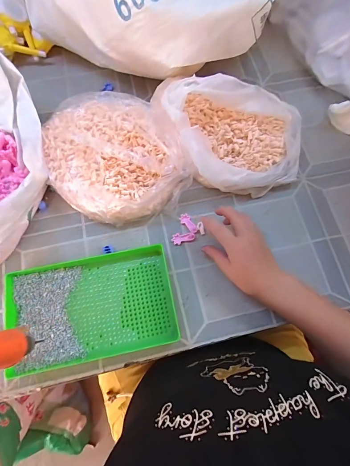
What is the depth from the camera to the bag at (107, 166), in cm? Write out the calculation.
Edge pixels: (45, 160), (189, 161)
True span across the view ≈ 25.4 cm
Apparent span = √((189 − 45)² + (161 − 160)²) = 144 px
Focal length ≈ 250 px
Depth = focal length × true span / apparent span = 250 × 25.4 / 144 = 44.1 cm
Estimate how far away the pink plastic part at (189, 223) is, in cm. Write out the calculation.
Edge pixels: (180, 215), (197, 231)
True span across the view ≈ 4.2 cm
Apparent span = √((197 − 180)² + (231 − 215)²) = 23 px
Depth = focal length × true span / apparent span = 250 × 4.2 / 23 = 45.7 cm
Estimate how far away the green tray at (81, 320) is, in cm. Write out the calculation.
Edge pixels: (4, 327), (171, 293)
True span across the view ≈ 26.4 cm
Apparent span = √((171 − 4)² + (327 − 293)²) = 170 px
Depth = focal length × true span / apparent span = 250 × 26.4 / 170 = 38.8 cm
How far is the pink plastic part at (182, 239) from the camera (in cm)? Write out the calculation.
Edge pixels: (171, 239), (195, 238)
True span across the view ≈ 4.3 cm
Apparent span = √((195 − 171)² + (239 − 238)²) = 24 px
Depth = focal length × true span / apparent span = 250 × 4.3 / 24 = 44.8 cm
